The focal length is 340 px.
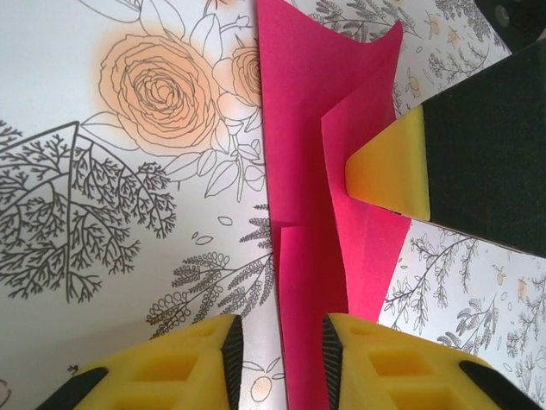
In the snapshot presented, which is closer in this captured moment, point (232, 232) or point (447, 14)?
point (232, 232)

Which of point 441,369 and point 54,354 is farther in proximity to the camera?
point 54,354

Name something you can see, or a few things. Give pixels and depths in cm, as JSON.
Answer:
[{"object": "paper", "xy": [325, 127], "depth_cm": 13.0}]

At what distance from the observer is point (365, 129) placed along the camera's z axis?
0.14 metres

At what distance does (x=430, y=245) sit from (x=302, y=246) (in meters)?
0.10

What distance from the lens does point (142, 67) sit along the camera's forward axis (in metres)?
0.11

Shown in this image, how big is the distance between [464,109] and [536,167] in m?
0.02

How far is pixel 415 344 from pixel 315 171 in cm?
8.3

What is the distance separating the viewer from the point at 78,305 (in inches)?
3.40

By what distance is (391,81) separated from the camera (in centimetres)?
16.8

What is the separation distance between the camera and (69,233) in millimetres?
88

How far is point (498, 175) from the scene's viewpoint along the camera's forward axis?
90 mm

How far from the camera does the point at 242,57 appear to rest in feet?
0.43

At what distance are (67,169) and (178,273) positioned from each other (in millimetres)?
42

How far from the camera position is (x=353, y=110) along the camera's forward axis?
0.464ft

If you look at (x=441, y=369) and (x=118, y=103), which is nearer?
(x=441, y=369)

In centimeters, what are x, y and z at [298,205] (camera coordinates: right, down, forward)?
(1.0, 0.0, 13.3)

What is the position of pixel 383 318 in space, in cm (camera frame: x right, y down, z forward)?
(5.2, 5.3, 15.6)
